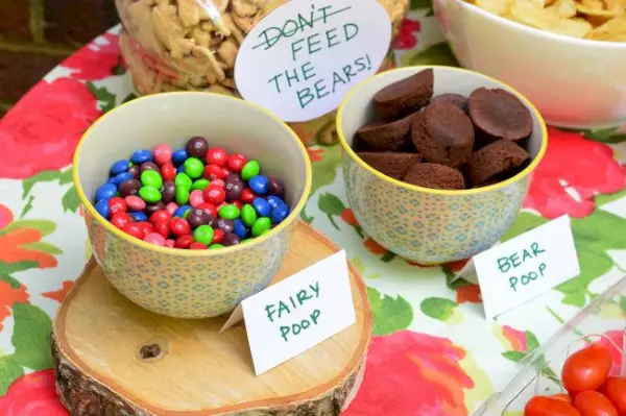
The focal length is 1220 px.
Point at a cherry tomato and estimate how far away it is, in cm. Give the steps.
Position in the image: (586, 368)
Endpoints: (564, 387), (609, 349)
Size in pixels = √((609 − 564)² + (387 − 349)²) = 59 px
True size ≈ 3.4 cm
Distance from the camera = focal length × true size / size in pixels = 1220 × 3.4 / 59 = 70.3 cm
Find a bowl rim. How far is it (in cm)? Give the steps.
Position in the image: (187, 251)
Endpoints: (72, 174), (310, 187)
Size in pixels = √((310 − 72)² + (187 − 174)²) = 238 px
True size ≈ 13.5 cm
Distance from the camera = focal length × true size / size in pixels = 1220 × 13.5 / 238 = 69.2 cm
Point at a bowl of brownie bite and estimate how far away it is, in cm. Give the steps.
Position in the image: (437, 160)
Endpoints: (343, 164), (544, 153)
Size in pixels = √((544 − 343)² + (164 − 153)²) = 201 px
True size ≈ 12.7 cm
Distance from the camera = focal length × true size / size in pixels = 1220 × 12.7 / 201 = 77.1 cm
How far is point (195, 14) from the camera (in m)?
0.79
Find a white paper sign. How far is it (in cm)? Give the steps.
Position in the image: (298, 312)
Endpoints: (250, 349), (347, 274)
Size in pixels = √((347 − 250)² + (349 − 274)²) = 123 px
True size ≈ 7.2 cm
Distance from the camera = focal length × true size / size in pixels = 1220 × 7.2 / 123 = 71.4 cm
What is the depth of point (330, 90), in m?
0.87
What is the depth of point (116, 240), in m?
0.67
